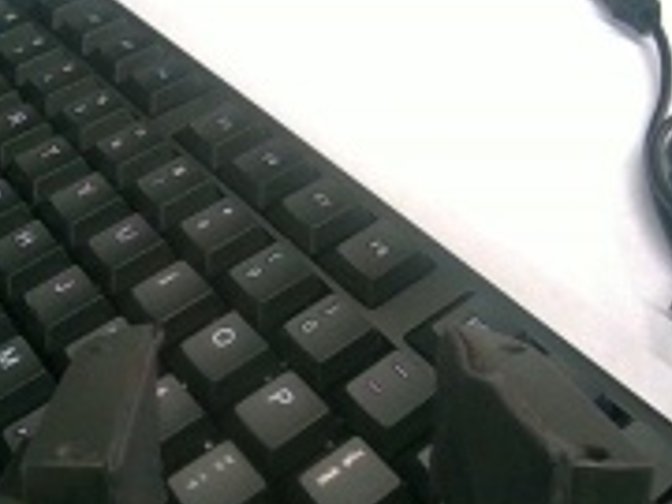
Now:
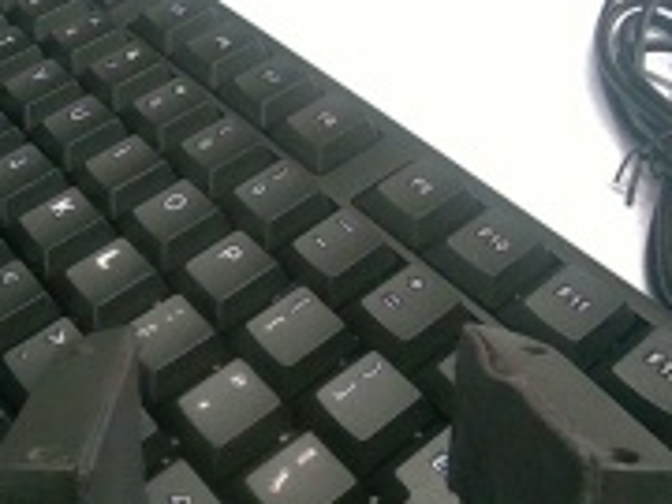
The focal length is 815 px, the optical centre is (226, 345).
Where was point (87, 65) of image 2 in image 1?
[134, 181]
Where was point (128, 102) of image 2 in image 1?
[175, 223]
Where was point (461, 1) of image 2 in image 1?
[507, 109]
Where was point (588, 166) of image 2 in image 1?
[642, 291]
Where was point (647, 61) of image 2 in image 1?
out of view
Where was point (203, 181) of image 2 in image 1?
[252, 311]
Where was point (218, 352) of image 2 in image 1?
out of view
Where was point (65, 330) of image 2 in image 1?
hidden
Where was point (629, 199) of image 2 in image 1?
out of view
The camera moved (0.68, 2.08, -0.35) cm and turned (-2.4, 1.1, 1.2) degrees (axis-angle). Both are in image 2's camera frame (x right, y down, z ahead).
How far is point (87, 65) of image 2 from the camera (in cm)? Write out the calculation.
Same point in image 1: (134, 181)
Lens distortion: small
With the camera's turn undone = (134, 181) rotated by (2.4, -1.1, -1.2) degrees = (113, 147)
Shift in y = 147 - 65 = 82 px
Pixels from centre = 147 - 345 = -198 px
Depth = (focal length * move down - pixels from centre * move ahead) / shift = (815 * 2.08 - (-198) * (-0.35)) / 82 = (1695.2 - 69.3) / 82 = 1625.9 / 82 = 19.8 cm
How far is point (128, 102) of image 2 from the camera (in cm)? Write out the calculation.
Same point in image 1: (175, 223)
Lens distortion: small
With the camera's turn undone = (175, 223) rotated by (2.4, -1.1, -1.2) degrees = (156, 189)
Shift in y = 189 - 102 = 87 px
Pixels from centre = 189 - 345 = -156 px
Depth = (focal length * move down - pixels from centre * move ahead) / shift = (815 * 2.08 - (-156) * (-0.35)) / 87 = (1695.2 - 54.6) / 87 = 1640.6 / 87 = 18.9 cm
